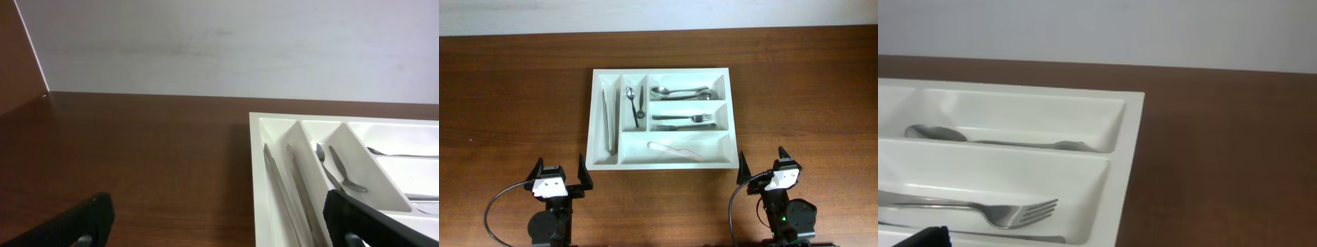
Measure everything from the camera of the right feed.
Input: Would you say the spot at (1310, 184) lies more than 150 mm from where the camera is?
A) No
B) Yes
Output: B
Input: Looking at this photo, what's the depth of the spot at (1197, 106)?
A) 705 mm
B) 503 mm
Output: B
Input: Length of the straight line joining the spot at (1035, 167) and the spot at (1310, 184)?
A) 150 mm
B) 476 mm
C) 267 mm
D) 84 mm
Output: C
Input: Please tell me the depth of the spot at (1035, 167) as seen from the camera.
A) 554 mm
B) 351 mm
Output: B
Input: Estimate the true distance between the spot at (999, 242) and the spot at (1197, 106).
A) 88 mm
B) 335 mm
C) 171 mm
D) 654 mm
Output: B
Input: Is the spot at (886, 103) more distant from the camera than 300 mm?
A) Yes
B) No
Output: A
